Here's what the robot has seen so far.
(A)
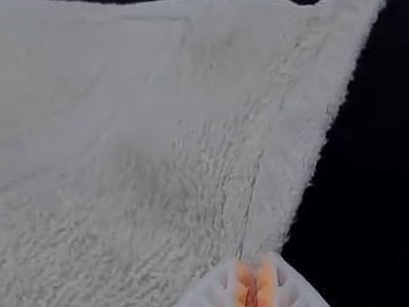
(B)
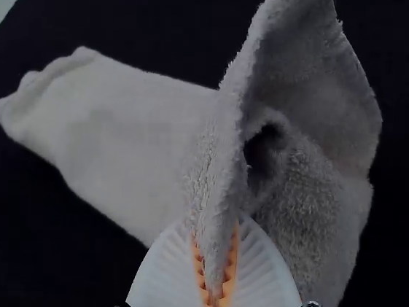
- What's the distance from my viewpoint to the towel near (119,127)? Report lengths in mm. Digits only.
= 273
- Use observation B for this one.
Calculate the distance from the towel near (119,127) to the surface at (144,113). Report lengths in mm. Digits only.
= 21
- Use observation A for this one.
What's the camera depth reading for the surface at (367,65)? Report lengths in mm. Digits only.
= 222
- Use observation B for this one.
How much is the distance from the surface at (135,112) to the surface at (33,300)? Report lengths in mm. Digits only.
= 178
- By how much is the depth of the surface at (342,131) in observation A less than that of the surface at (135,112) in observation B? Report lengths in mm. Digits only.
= 58
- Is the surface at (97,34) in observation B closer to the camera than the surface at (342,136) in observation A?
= nope
